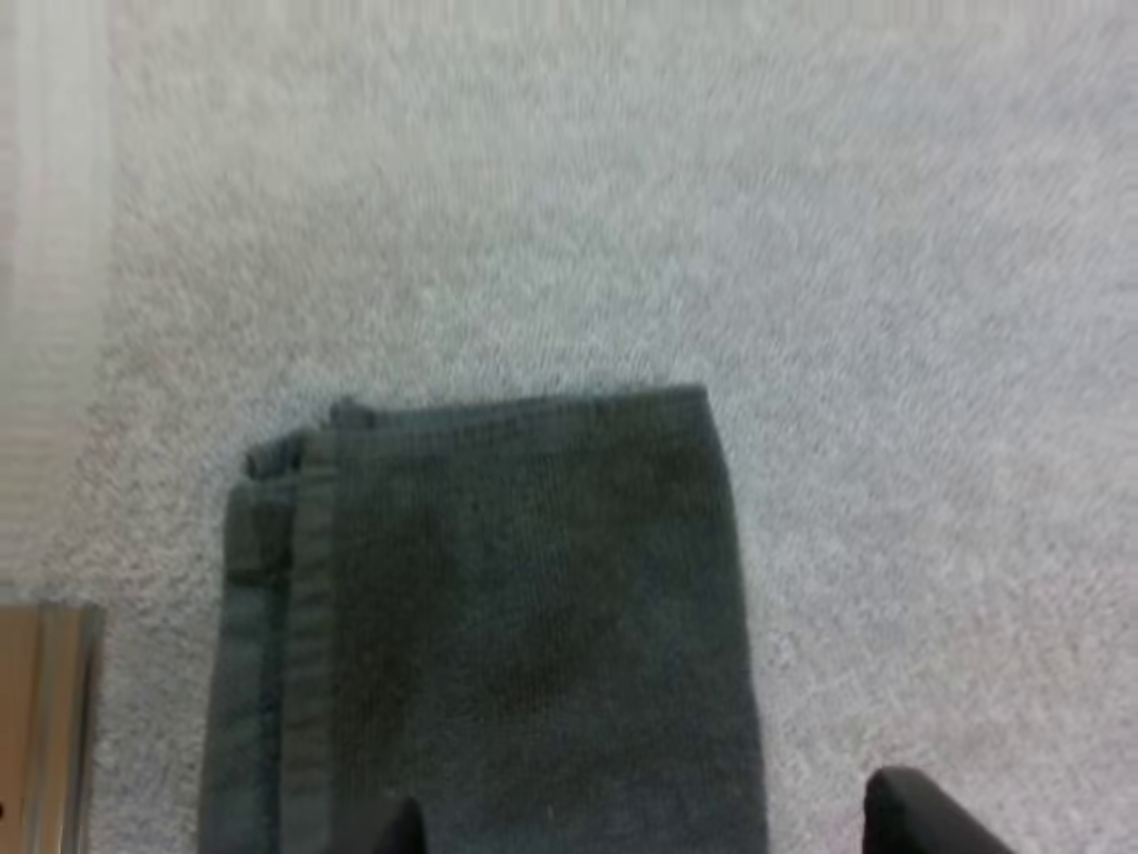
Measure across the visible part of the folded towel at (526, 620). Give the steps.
Real span ≈ 13.9 cm
Edges: (221, 620), (744, 620)
Span in pixels = 744 - 221 = 523 px
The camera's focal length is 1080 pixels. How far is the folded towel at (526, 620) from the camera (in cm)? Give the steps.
Distance from the camera = focal length × real span / span in pixels = 1080 × 13.9 / 523 = 28.7 cm
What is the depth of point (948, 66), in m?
0.337
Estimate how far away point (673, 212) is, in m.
0.326
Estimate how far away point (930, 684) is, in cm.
31.4
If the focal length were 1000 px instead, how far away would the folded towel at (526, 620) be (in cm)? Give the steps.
Distance from the camera = focal length × real span / span in pixels = 1000 × 13.9 / 523 = 26.6 cm
